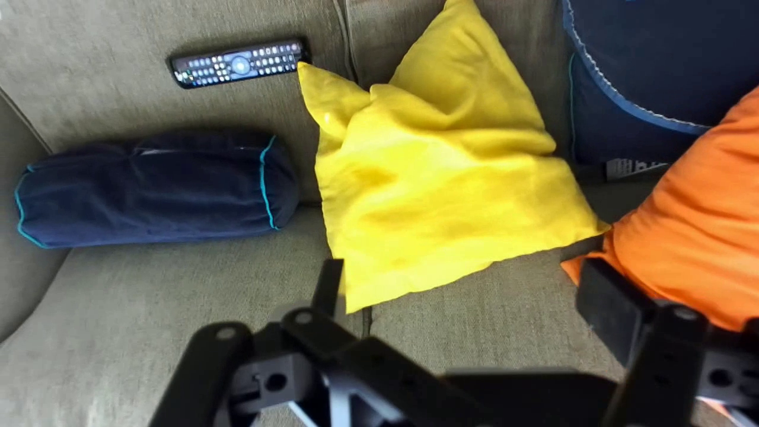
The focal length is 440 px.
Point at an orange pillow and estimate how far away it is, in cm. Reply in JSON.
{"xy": [699, 226], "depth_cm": 49.8}
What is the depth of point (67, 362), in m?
0.661
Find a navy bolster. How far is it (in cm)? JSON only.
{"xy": [153, 190], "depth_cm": 68.3}
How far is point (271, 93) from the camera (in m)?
0.702
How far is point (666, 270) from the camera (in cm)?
54.4
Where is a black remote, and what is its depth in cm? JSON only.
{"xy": [237, 63], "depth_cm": 65.9}
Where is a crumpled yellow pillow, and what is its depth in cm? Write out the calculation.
Position in the image: (439, 178)
Edges: (318, 183), (539, 112)
Size in the image = √((539 − 318)² + (183 − 112)²) = 232 px
Physical size ≈ 32.7 cm
Depth = focal length × physical size / size in the image = 440 × 32.7 / 232 = 62.0 cm
